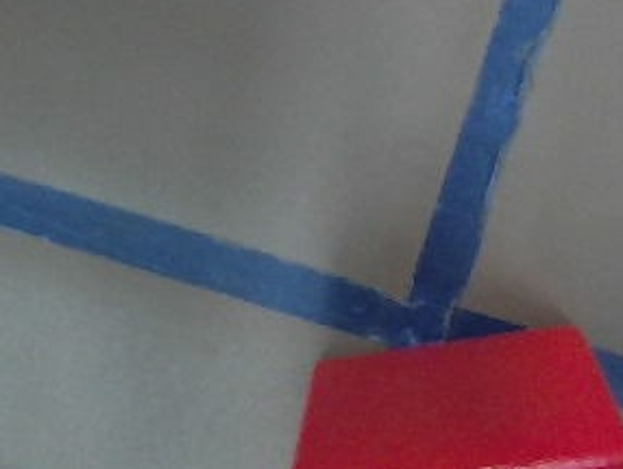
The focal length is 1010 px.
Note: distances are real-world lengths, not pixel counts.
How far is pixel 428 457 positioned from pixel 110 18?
3.59 inches

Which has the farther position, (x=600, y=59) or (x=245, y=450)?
(x=245, y=450)

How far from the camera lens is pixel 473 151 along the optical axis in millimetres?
176

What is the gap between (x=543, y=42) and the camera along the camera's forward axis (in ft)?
0.555

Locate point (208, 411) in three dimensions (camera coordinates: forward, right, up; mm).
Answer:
(194, -19, -33)

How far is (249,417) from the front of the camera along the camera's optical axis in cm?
19.4

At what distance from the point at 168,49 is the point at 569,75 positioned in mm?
69

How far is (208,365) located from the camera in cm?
19.2

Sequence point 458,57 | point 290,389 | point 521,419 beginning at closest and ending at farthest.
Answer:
point 521,419 → point 458,57 → point 290,389

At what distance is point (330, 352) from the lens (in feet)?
0.619

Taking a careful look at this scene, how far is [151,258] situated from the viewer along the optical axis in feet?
0.614

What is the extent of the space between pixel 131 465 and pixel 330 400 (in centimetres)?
5.1

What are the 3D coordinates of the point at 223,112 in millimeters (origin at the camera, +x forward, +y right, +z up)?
(178, -15, 21)

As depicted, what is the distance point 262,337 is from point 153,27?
2.33 inches

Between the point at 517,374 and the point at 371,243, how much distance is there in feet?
0.116

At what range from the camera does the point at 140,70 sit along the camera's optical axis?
7.00 inches

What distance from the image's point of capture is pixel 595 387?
0.512ft

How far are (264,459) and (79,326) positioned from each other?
4.3 cm

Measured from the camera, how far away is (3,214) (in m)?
0.188

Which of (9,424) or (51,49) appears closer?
(51,49)

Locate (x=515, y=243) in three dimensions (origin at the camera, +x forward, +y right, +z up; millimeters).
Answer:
(179, 36, -2)

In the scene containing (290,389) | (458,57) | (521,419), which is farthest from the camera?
(290,389)
